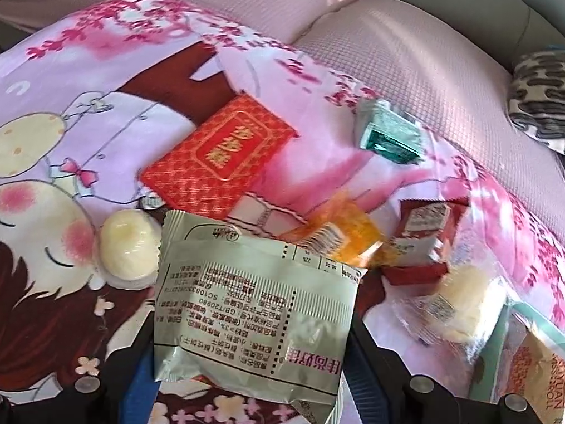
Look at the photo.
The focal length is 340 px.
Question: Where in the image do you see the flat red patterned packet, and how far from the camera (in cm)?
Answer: x=222, y=157, 22.7 centimetres

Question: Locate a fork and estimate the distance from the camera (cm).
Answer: Not in frame.

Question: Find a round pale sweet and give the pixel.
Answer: x=127, y=247

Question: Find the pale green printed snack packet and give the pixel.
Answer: x=255, y=313

